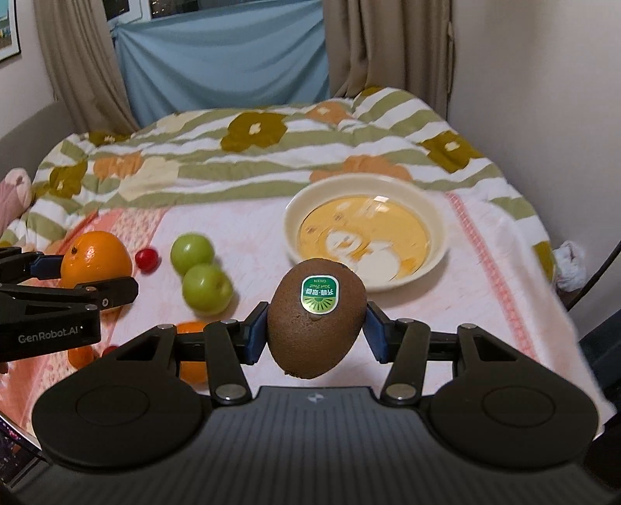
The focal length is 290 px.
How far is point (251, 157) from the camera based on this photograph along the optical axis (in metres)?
0.903

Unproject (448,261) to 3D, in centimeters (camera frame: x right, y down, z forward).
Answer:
(16.2, 2.7, 32.4)

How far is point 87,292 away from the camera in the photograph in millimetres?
120

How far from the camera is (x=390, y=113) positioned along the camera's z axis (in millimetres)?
1059

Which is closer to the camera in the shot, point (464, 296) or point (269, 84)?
point (464, 296)

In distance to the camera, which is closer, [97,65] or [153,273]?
[153,273]

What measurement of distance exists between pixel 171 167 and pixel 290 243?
78.7cm

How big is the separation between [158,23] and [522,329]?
5.985 ft

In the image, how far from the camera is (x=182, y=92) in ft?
4.436

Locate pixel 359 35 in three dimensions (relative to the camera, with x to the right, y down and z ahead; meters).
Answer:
(0.197, -0.872, 1.007)

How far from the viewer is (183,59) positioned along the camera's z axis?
122.7cm

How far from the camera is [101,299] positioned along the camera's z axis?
12.8cm

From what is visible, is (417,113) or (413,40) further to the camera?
(413,40)

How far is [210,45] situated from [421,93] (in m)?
1.142

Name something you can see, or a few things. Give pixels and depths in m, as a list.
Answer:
- flowered quilt (272,152): 0.898 m
- brown kiwi (316,330): 0.115 m
- red cherry tomato (148,260): 0.331 m
- orange (95,258): 0.151 m
- cream bowl (435,233): 0.334 m

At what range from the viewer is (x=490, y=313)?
0.265 meters

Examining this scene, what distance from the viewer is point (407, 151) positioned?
833 millimetres
